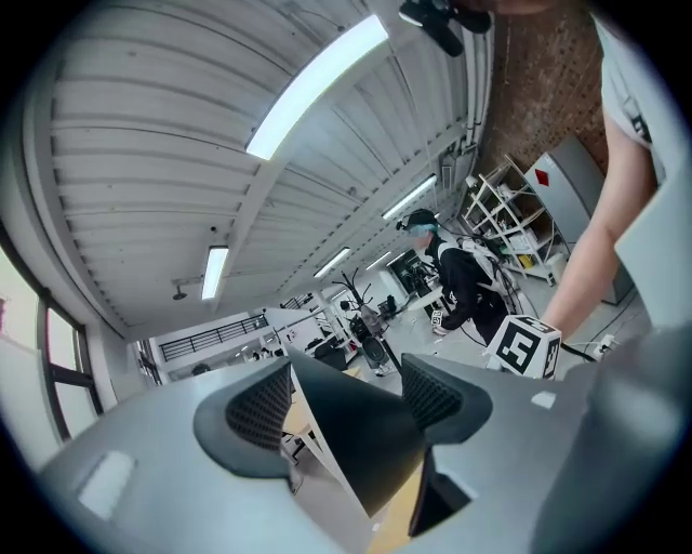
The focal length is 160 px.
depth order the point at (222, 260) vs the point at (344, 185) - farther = the point at (344, 185)
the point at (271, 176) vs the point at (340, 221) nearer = the point at (271, 176)
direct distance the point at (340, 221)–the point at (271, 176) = 6.0 feet
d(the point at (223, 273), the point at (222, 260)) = 2.2 feet
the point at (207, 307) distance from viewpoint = 9.3 feet
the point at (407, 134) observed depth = 5.6 feet
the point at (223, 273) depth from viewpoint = 6.8 feet
